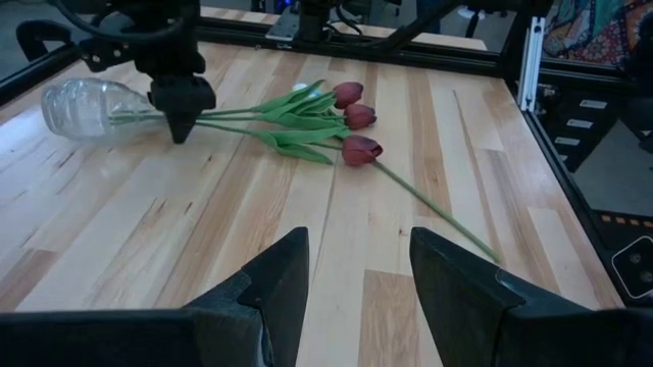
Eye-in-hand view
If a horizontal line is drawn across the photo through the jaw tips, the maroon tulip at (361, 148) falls above it.
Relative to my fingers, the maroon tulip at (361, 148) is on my right.
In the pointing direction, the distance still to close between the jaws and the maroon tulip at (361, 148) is 28 centimeters.
